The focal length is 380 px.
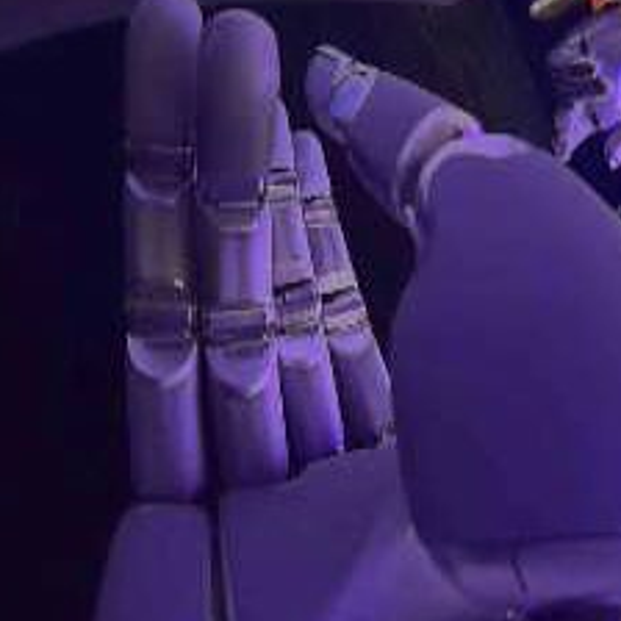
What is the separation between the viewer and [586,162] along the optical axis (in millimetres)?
2116

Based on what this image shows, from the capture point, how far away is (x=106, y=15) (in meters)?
0.218

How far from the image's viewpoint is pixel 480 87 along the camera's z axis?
1405 mm

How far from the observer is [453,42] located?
1308mm

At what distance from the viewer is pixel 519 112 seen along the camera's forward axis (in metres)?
1.683
